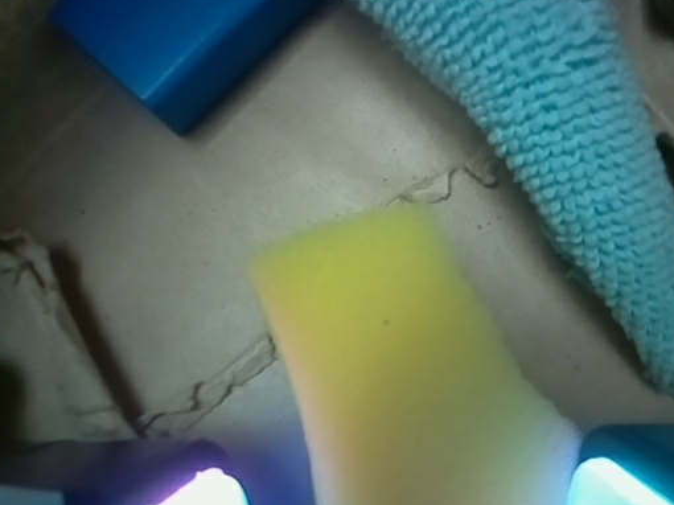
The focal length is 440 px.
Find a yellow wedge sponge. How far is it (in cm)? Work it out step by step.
Position in the image: (387, 402)
Opposite edges: (308, 445), (538, 393)
Apparent size = sqrt((538 - 308)^2 + (445 - 393)^2) = 236 px
Real size: about 4.5 cm
Distance = focal length * real size / apparent size = 440 * 4.5 / 236 = 8.4 cm
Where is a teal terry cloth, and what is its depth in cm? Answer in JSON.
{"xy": [599, 152], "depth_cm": 6.1}
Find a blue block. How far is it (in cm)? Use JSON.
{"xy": [176, 46], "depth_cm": 7.3}
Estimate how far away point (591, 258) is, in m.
0.07
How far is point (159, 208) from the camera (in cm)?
8.6
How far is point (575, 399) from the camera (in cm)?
8.4
